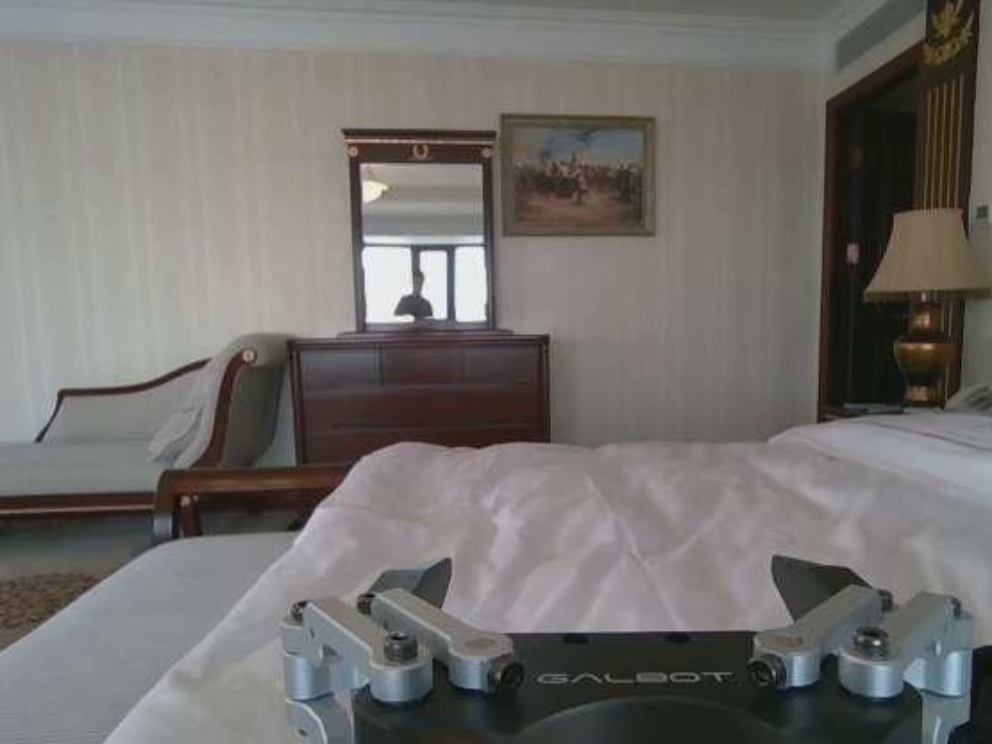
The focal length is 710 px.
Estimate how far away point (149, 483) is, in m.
2.826
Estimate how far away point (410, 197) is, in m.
3.539
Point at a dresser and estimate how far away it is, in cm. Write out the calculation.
Location: (376, 390)
Edges: (294, 401), (547, 385)
Apparent span = √((547 − 294)² + (401 − 385)²) = 254 px
Real span ≈ 113.8 cm
Depth = focal length × real span ÷ apparent span = 710 × 113.8 ÷ 254 = 318.1 cm
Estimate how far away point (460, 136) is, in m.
3.487
